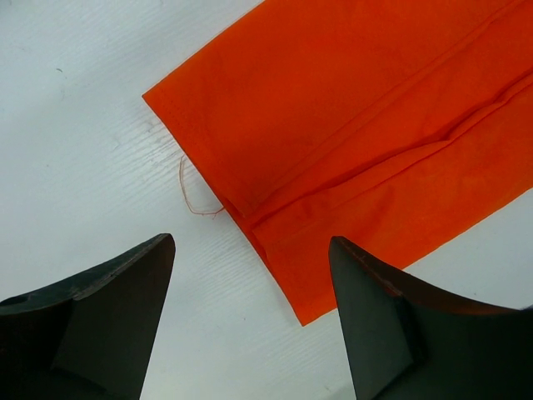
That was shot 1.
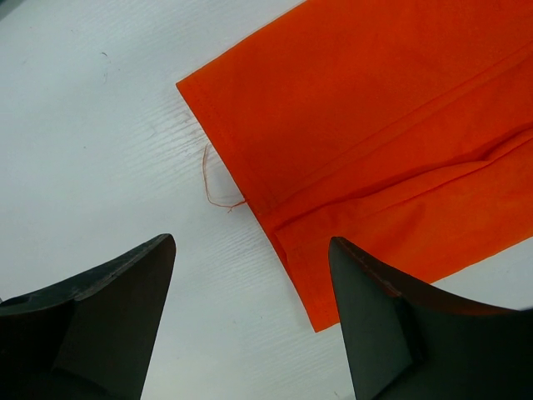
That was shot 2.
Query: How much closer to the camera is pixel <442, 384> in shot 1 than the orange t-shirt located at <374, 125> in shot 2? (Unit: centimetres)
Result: 18.9
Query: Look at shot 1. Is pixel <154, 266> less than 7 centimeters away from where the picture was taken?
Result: Nope.
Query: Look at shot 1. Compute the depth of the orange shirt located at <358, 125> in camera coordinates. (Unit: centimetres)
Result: 25.8
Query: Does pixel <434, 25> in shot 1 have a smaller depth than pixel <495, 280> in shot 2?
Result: Yep.
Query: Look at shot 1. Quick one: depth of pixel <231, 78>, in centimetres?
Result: 24.6
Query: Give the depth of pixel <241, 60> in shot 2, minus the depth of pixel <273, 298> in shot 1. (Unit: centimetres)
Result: -4.6
